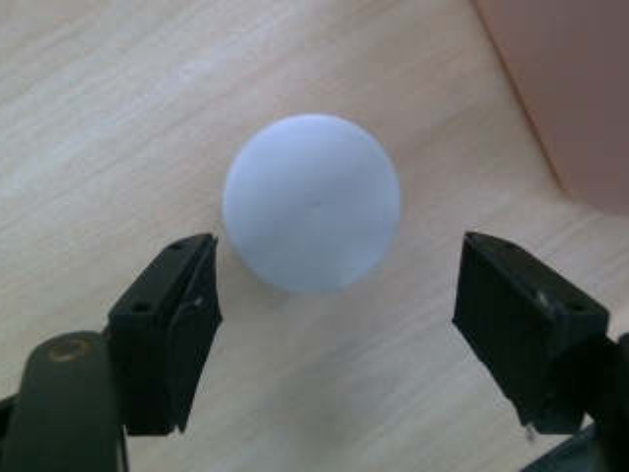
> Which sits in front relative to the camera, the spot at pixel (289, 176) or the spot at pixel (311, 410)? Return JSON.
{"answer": "spot at pixel (289, 176)"}
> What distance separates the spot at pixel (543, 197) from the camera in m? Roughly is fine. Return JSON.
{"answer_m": 0.17}
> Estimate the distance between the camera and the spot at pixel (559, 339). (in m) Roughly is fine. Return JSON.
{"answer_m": 0.07}
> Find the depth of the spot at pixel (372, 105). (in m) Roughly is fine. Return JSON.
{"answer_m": 0.15}
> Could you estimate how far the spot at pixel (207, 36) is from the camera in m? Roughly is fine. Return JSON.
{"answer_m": 0.13}
